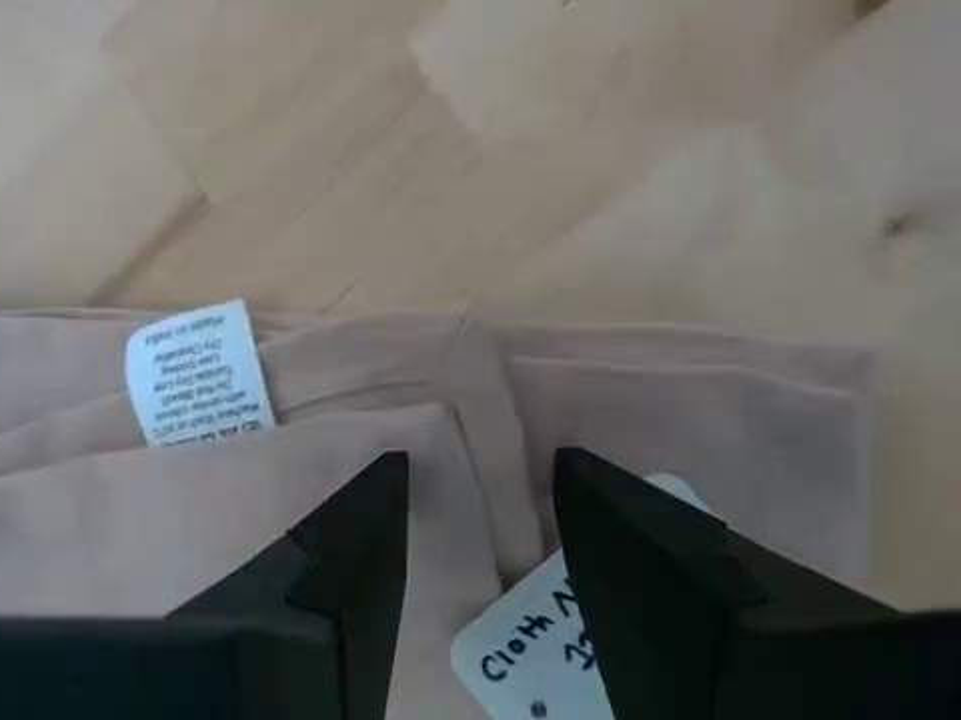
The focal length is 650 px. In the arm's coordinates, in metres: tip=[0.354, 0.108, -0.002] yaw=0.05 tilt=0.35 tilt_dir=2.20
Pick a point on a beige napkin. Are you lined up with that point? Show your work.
Beige napkin: at (101, 537)
Spot straight below the gripper: (485, 475)
Offset right in the image ≈ -0.075 m
Offset up in the image ≈ -0.014 m
Image right, in the arm's axes = (cos(yaw), sin(yaw)) = (cos(0.05), sin(0.05)) = (0.999, 0.050)
Image up, in the arm's axes = (-sin(yaw), cos(yaw)) = (-0.050, 0.999)
Move = offset right × image right + offset up × image up = -0.075 × (0.999, 0.050) + (-0.014) × (-0.050, 0.999) = (-0.074, -0.018) m
Goal = tip + move = (0.354, 0.108) + (-0.074, -0.018) = (0.280, 0.090) m
Length of the move = √((-0.074)² + (-0.018)²) = 0.076 m
Lined up (within 0.02 m)? 0.076 ≥ 0.02, so no
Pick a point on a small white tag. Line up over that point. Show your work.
Small white tag: at (193, 371)
Spot straight below the gripper: (485, 475)
Offset right in the image ≈ -0.054 m
Offset up in the image ≈ 0.018 m
Image right, in the arm's axes = (cos(yaw), sin(yaw)) = (cos(0.05), sin(0.05)) = (0.999, 0.050)
Image up, in the arm's axes = (-sin(yaw), cos(yaw)) = (-0.050, 0.999)
Move = offset right × image right + offset up × image up = -0.054 × (0.999, 0.050) + 0.018 × (-0.050, 0.999) = (-0.055, 0.015) m
Goal = tip + move = (0.354, 0.108) + (-0.055, 0.015) = (0.299, 0.123) m
Length of the move = √((-0.055)² + 0.015²) = 0.057 m
Already lined up (within 0.02 m)? 0.057 ≥ 0.02, so no
